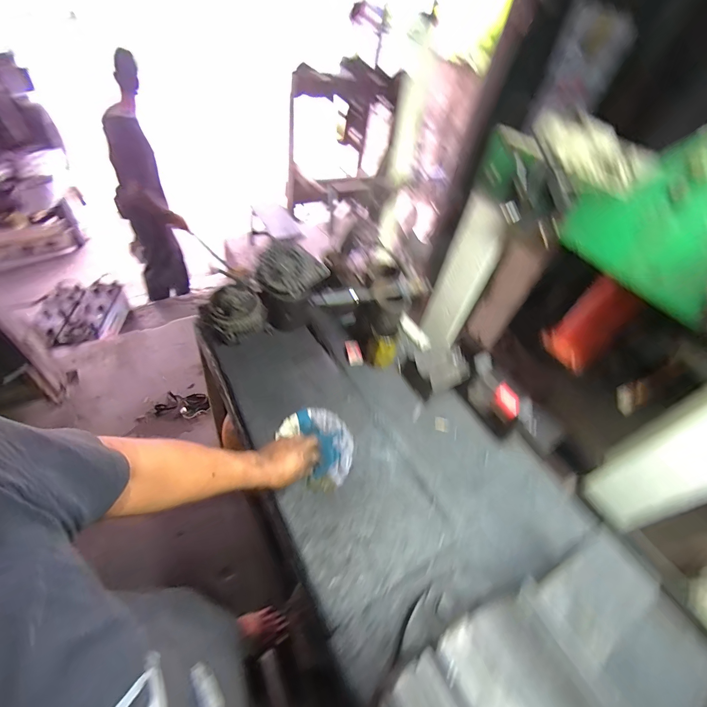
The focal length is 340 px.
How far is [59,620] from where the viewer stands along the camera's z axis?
0.201 m

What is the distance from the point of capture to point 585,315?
34.05 inches

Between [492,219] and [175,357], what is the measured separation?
1.665 metres

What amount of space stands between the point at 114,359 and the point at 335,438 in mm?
1561

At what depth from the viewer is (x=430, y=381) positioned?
86.6 cm

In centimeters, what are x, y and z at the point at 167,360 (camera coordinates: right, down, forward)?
(-98.9, 3.8, 181.2)

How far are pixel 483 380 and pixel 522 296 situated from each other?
0.524 metres

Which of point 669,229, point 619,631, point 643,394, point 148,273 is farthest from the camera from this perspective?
point 148,273

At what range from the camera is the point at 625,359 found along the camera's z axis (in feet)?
3.466

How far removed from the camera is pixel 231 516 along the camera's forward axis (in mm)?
1386

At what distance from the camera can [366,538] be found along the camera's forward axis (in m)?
0.652

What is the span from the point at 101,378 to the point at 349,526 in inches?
63.51

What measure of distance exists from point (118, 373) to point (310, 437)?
149.7 cm

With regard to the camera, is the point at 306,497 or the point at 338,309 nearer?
the point at 306,497

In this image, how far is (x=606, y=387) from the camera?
107.9cm

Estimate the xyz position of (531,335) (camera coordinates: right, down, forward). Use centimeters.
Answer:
(80.0, -8.0, 152.6)

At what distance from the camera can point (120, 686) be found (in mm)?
219

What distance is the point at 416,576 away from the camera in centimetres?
62.4

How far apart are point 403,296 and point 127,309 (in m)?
2.162

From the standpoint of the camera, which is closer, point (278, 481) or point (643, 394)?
point (278, 481)

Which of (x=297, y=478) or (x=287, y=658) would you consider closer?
(x=297, y=478)

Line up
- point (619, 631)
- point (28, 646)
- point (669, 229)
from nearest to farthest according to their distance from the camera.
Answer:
1. point (28, 646)
2. point (619, 631)
3. point (669, 229)

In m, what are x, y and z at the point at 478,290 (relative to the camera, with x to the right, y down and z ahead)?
(0.375, -0.189, 1.022)
